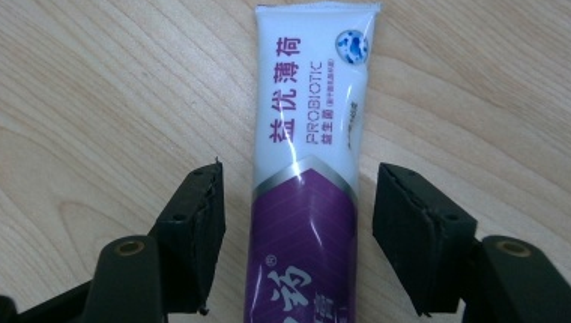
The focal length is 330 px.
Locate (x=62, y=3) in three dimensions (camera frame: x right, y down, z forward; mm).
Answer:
(-94, -66, 134)

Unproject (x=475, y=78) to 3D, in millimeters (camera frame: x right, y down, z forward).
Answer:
(71, -31, 124)

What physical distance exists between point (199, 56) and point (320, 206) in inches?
3.03

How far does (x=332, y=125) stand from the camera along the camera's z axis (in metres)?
0.104

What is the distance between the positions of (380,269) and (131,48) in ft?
0.419

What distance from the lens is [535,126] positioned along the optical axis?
12.1cm

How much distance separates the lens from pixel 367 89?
12.5 centimetres

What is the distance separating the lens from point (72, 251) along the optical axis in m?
0.118

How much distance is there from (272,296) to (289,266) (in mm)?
10

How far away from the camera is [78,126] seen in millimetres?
125

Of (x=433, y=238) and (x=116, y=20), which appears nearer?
(x=433, y=238)

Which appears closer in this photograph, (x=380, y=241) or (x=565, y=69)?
(x=380, y=241)

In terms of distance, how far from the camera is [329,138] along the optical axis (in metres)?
0.103

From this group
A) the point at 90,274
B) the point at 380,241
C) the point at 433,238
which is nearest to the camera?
the point at 433,238

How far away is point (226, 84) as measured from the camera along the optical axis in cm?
12.6

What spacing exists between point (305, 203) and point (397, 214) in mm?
28

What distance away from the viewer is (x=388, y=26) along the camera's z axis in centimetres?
12.8

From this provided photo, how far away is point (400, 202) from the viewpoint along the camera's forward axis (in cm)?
8.1

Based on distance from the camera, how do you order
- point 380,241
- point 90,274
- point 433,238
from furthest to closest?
point 90,274, point 380,241, point 433,238

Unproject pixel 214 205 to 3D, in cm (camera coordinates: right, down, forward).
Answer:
(-1.9, 1.1, 8.5)

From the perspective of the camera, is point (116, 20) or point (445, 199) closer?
point (445, 199)

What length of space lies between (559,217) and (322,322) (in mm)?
92

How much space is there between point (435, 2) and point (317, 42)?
55 millimetres
